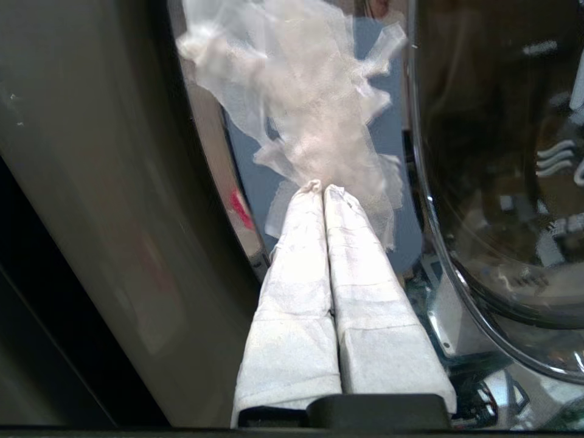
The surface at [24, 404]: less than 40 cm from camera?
Yes

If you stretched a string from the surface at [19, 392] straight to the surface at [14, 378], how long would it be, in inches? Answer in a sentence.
Measured point to point, the surface at [19, 392] and the surface at [14, 378] are 0.3 in apart.

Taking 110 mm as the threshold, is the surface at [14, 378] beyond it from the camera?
Yes

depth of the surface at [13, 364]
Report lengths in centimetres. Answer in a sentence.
Seen from the camera, the surface at [13, 364] lies at a depth of 19.0 cm.

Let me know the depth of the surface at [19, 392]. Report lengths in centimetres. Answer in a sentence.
The camera sees the surface at [19, 392] at a depth of 19.0 cm.

